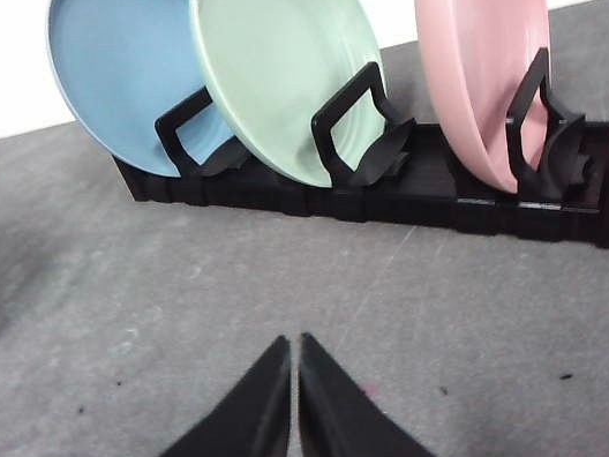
Query: I'd like to know how much farther the spot at pixel (66, 236) is than the spot at pixel (353, 200) from where the camera is.
Result: about 107 mm
Query: Locate the matte green plate with one point.
Result: (277, 61)
Query: The spot at pixel (351, 58) vs the spot at pixel (180, 417): is the first one farther from the camera? (yes/no)
Result: yes
Query: Of the pink plate at (479, 55) and the spot at pixel (25, 434), which has the smaller depth?
Result: the spot at pixel (25, 434)
Query: Compute the depth of the blue plate at (122, 61) in camera coordinates.
Result: about 452 mm
